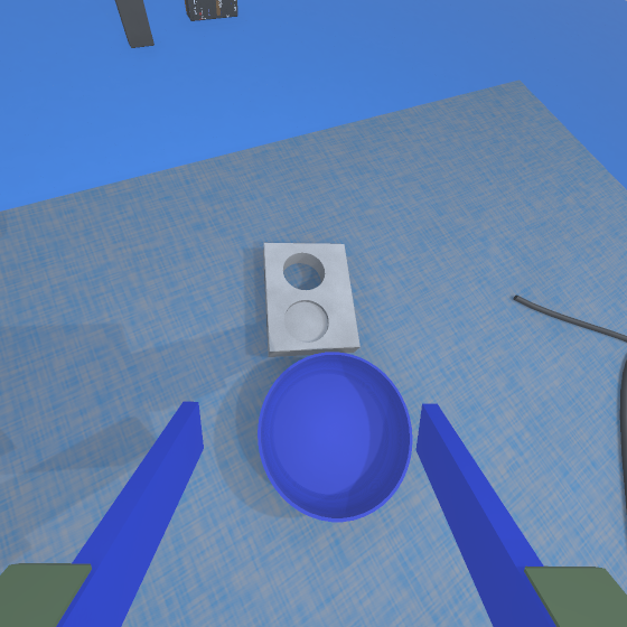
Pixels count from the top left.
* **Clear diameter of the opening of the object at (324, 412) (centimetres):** 9.7
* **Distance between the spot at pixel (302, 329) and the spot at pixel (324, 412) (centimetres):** 6.2
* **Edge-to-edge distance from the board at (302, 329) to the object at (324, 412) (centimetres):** 0.7
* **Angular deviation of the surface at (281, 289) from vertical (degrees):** 90
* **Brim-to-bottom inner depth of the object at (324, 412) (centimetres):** 2.2
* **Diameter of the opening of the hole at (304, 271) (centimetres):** 3.4
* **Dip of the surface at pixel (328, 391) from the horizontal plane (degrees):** 0
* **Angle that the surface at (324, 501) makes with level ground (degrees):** 54
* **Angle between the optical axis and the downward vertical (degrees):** 24
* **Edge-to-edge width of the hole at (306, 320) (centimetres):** 3.4
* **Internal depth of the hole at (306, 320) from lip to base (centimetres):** 0.4
